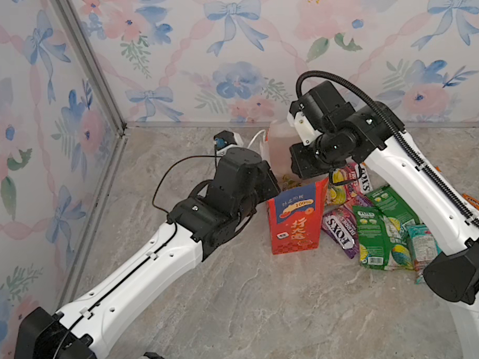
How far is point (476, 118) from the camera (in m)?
1.261
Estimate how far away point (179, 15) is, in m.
0.987
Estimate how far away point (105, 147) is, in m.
1.208
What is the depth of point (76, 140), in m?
1.030
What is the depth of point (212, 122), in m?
1.257
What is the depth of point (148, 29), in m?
1.014
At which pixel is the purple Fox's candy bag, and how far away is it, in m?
(342, 225), 0.969 m
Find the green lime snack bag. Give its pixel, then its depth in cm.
(372, 238), 93.5 cm
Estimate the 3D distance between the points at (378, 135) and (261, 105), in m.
0.708
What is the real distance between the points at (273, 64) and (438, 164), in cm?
55.7
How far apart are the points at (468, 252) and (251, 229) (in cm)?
59.7
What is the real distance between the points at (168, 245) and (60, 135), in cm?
62.7
